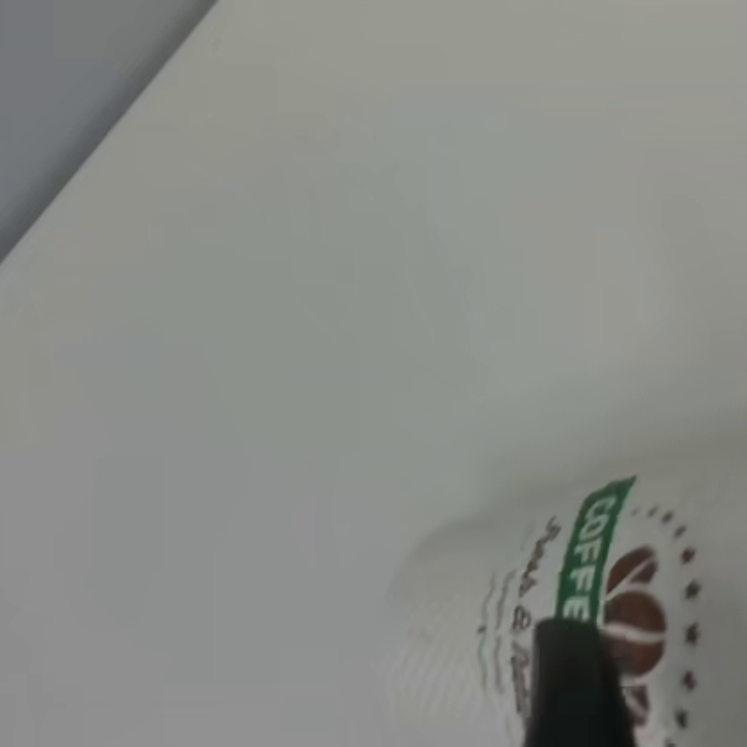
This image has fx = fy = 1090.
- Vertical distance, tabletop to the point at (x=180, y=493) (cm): 0.0
